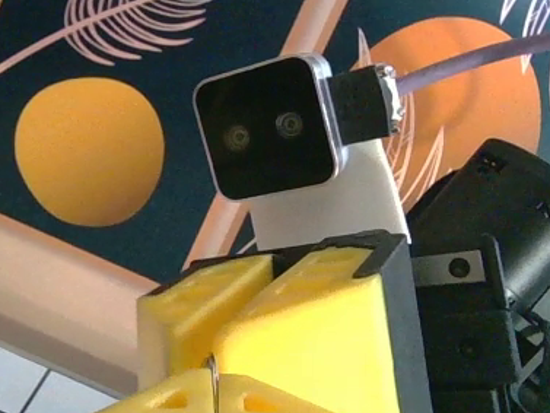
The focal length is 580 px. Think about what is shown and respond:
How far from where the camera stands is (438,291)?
0.18 meters

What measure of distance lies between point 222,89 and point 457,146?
534 mm

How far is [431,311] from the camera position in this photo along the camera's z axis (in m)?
0.18

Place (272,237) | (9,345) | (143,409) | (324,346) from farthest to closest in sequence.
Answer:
(9,345) > (272,237) > (324,346) > (143,409)

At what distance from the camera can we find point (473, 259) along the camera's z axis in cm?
17.6

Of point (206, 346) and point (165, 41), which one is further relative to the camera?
point (165, 41)

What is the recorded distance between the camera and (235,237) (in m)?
0.69

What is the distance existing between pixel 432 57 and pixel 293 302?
584mm

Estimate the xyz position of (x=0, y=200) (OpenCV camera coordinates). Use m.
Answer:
(-0.329, -0.007, 0.659)

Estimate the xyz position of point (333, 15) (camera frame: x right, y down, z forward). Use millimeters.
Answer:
(62, -206, 628)

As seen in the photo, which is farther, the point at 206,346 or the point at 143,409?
the point at 206,346

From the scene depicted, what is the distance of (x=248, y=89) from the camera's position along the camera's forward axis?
18.3cm

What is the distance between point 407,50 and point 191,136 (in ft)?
0.83

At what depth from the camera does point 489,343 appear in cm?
16.4

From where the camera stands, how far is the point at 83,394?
24.01 inches

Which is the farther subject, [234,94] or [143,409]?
[234,94]

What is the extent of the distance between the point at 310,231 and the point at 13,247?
576 millimetres

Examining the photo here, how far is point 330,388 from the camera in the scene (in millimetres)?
112

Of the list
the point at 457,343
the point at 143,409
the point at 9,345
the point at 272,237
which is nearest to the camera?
the point at 143,409

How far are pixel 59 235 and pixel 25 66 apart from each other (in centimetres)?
20.3

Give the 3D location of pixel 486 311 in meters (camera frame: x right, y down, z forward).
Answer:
(0.058, 0.029, 0.169)

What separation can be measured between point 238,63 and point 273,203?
0.46 meters

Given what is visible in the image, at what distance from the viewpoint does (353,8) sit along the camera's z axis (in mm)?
627
